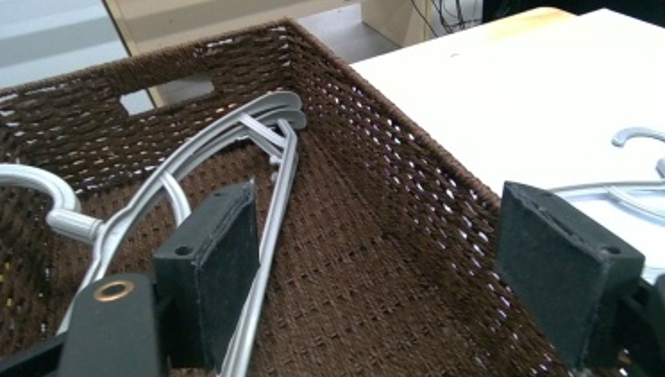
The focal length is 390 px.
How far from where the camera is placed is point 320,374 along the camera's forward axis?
237 mm

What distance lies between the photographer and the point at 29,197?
30.9 cm

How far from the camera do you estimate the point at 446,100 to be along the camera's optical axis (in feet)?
1.46

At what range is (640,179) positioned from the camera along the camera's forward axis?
0.33m

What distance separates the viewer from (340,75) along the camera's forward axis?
286 mm

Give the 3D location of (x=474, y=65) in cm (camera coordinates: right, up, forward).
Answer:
(18.5, 16.1, 49.9)

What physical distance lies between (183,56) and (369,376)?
0.29 m

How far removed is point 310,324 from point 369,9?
2008 mm

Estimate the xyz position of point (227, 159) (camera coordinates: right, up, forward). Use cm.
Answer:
(-10.6, 2.9, 39.5)

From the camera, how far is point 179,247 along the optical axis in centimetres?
7.4

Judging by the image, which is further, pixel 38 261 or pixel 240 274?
pixel 38 261

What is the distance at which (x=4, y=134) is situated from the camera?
301 mm

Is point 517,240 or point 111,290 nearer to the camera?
point 111,290

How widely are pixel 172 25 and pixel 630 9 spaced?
140.2 cm

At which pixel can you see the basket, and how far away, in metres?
(388, 150), 0.255 metres

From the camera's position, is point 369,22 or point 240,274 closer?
point 240,274

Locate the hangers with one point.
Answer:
[227, 140]

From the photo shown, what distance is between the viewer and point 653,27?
52.5cm

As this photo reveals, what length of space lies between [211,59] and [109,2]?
108.4 centimetres
